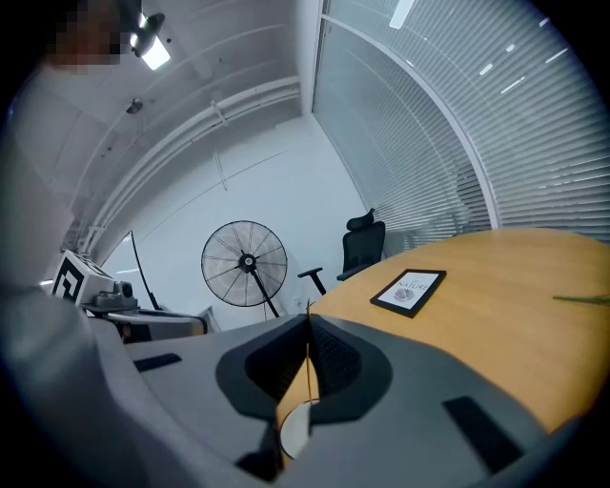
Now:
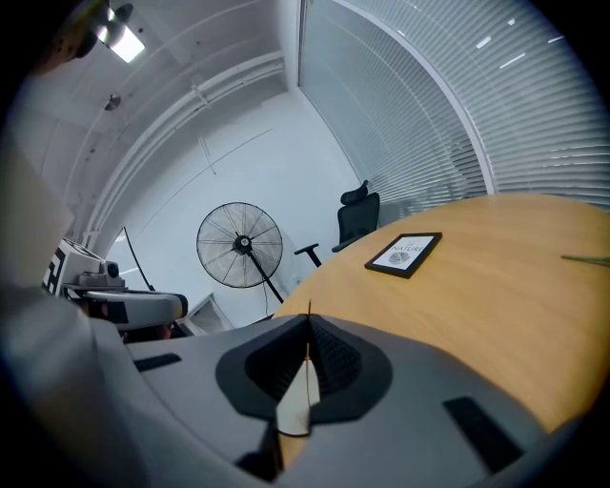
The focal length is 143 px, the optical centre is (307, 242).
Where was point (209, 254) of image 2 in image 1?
[212, 270]
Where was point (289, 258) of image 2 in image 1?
[292, 280]
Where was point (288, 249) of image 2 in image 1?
[292, 270]
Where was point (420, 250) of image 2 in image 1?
[425, 288]
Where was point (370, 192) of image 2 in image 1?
[376, 219]
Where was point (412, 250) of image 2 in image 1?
[417, 287]
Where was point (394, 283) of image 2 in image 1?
[398, 322]
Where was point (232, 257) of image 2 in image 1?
[235, 275]
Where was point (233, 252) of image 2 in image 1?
[237, 269]
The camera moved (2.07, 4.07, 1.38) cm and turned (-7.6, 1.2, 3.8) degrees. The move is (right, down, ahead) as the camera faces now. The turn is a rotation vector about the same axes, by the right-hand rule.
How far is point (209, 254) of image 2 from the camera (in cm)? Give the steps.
Same point in image 1: (212, 270)
Lens distortion: too large to triangulate
Depth ≈ 107.9 cm
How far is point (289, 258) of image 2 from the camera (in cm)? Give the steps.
Same point in image 1: (292, 280)
Lens distortion: small
Corrected for the turn = (292, 280) rotated by (7.6, -1.2, -3.8) degrees = (291, 261)
Shift in y = 261 - 258 = 3 px, too small to triangulate
Depth ≈ 162.0 cm
